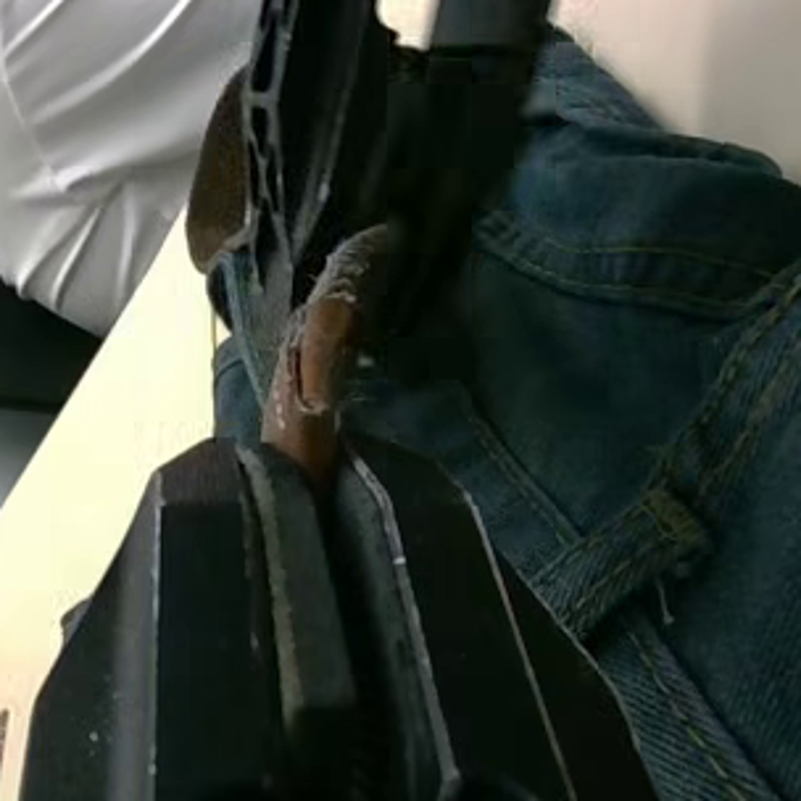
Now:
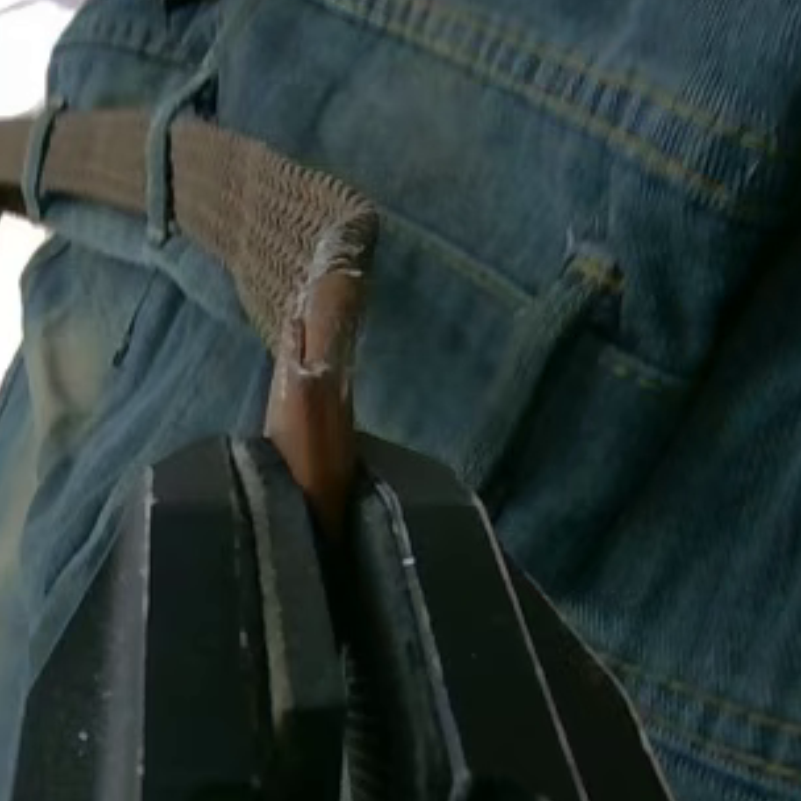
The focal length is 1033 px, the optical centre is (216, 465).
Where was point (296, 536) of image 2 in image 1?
on the gripper
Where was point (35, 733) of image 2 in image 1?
on the gripper
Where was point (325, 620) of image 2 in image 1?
on the gripper
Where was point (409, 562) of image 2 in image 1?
on the gripper
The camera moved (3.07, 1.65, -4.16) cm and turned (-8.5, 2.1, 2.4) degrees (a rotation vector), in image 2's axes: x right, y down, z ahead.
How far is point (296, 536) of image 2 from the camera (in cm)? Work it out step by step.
Match in image 1: it moves with the camera, so can't triangulate
Depth: about 7.5 cm
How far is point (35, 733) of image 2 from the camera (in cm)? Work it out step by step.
Match in image 1: it moves with the camera, so can't triangulate
Depth: about 6.4 cm
